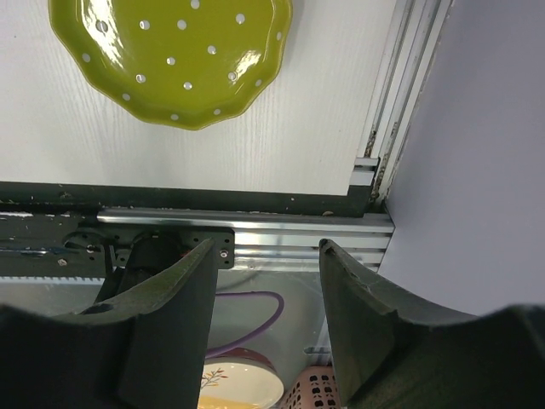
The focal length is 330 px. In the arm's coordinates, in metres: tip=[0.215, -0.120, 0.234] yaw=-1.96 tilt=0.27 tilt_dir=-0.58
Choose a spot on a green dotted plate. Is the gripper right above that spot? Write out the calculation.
Green dotted plate: at (186, 64)
Going straight down, the gripper lands at: (257, 99)
Error right in the image ≈ -0.065 m
Error up in the image ≈ 0.029 m
Image right, in the arm's axes = (cos(yaw), sin(yaw)) = (cos(-1.96), sin(-1.96)) = (-0.379, -0.925)
Image up, in the arm's axes = (-sin(yaw), cos(yaw)) = (0.925, -0.379)
Move = error right × image right + error up × image up = -0.065 × (-0.379, -0.925) + 0.029 × (0.925, -0.379) = (0.051, 0.049) m
Goal = tip + move = (0.215, -0.120) + (0.051, 0.049) = (0.266, -0.071) m
Distance to move = √(0.051² + 0.049²) = 0.071 m
Lined up (within 0.02 m)? 0.071 ≥ 0.02, so no
